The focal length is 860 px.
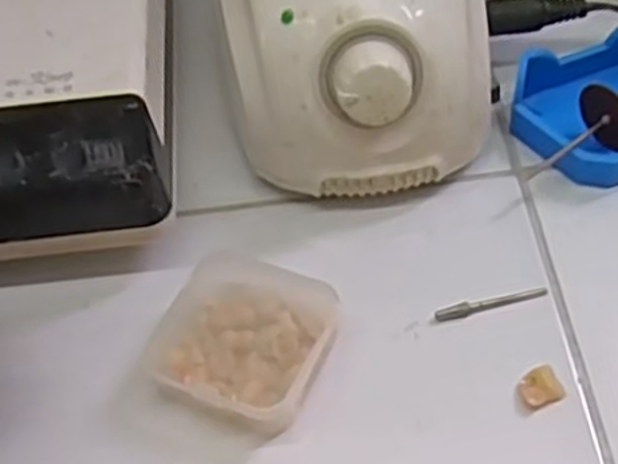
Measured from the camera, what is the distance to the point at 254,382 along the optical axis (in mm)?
296

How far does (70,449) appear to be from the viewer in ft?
0.99

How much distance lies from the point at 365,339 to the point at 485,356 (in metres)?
0.04

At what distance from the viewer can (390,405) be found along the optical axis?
30.0 cm

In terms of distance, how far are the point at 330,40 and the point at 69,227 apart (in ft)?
0.37

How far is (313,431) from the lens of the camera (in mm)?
297

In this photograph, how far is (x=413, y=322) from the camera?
1.040 ft

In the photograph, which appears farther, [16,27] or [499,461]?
[16,27]

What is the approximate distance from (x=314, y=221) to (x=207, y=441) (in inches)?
3.84

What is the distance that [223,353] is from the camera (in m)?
0.31

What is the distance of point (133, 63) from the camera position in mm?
311

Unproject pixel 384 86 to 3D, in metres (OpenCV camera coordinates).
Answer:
(0.027, -0.051, 0.304)

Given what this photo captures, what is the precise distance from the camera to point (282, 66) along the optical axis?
319 millimetres

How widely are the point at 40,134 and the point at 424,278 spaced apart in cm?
14.6

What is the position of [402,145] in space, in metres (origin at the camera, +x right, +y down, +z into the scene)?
(0.036, -0.033, 0.328)

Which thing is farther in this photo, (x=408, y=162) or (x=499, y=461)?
(x=408, y=162)

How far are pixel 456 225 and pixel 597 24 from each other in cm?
11.5

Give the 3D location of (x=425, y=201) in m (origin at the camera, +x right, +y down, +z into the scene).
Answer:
(0.048, -0.012, 0.349)

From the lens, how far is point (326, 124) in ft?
1.06

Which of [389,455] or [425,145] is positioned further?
[425,145]
